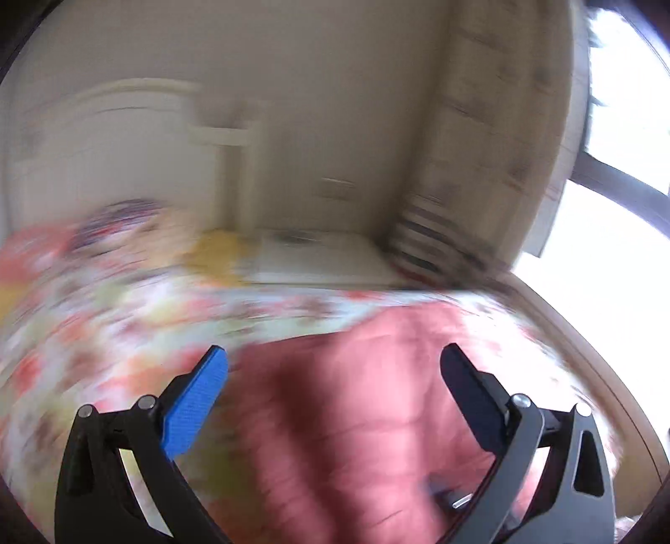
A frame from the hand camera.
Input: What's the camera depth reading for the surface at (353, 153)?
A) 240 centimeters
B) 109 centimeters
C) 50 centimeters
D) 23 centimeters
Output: B
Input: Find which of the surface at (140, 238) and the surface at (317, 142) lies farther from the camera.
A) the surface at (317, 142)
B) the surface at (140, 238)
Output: A
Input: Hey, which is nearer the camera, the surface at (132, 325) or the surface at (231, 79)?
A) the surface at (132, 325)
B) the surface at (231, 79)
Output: A
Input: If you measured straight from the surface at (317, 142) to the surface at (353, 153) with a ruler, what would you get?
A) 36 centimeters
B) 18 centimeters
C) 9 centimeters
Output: B
